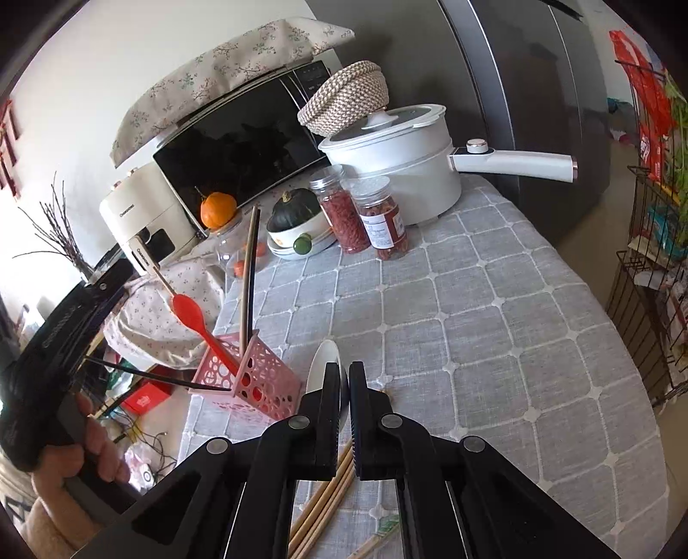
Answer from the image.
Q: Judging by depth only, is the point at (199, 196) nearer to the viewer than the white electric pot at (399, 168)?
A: No.
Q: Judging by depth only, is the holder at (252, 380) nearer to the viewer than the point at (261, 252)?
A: Yes.
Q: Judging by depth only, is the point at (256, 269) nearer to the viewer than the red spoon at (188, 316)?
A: No.
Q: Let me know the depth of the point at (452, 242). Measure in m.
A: Approximately 0.369 m.
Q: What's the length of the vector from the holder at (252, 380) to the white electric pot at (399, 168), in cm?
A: Approximately 33.8 cm.
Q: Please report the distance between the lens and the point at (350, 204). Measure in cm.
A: Approximately 39.4 cm.
